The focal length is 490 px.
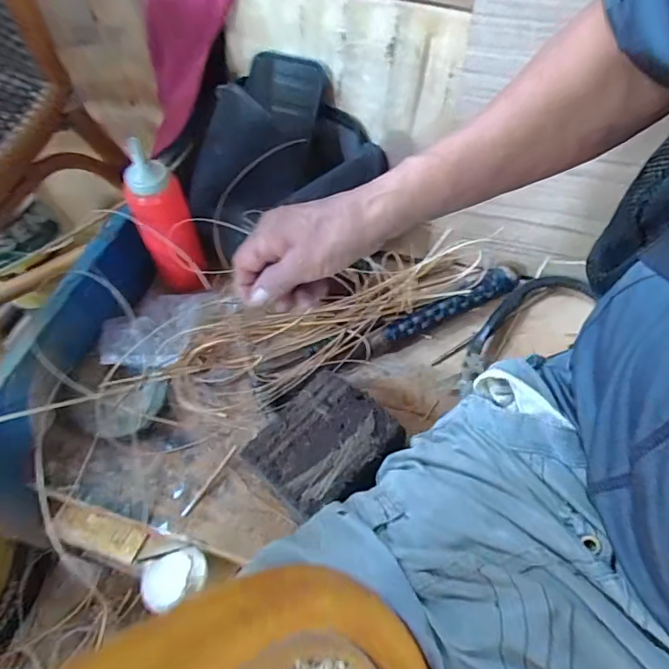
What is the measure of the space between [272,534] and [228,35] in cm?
51.8

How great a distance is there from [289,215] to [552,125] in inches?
7.23

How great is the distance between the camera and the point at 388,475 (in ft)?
1.170

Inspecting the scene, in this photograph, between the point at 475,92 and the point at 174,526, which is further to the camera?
the point at 475,92

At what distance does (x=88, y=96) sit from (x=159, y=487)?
2.064 ft

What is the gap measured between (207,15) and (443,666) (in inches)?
23.46

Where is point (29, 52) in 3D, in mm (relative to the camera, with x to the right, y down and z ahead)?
(-337, -312, 538)

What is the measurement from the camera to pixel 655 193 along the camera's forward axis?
34.0 centimetres

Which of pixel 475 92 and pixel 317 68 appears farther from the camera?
pixel 317 68

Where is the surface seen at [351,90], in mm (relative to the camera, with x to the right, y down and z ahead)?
(19, -267, 533)

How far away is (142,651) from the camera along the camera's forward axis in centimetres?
12.7

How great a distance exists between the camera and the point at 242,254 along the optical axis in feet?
1.209

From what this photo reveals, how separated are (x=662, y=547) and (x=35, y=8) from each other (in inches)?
28.98

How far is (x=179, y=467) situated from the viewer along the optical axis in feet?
1.447

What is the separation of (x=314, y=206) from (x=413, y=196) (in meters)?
0.070

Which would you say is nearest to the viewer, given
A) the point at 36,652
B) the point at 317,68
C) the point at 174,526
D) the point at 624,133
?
the point at 624,133

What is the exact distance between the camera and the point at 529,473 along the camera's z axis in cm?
30.1

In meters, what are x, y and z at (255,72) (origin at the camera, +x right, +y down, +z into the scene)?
(-0.086, -0.285, 0.530)

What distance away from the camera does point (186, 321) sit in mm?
484

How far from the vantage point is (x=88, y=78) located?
72.0 cm

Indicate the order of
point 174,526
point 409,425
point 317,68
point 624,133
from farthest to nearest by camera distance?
point 317,68 → point 409,425 → point 174,526 → point 624,133

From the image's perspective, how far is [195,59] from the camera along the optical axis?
522mm

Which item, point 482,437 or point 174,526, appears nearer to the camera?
point 482,437
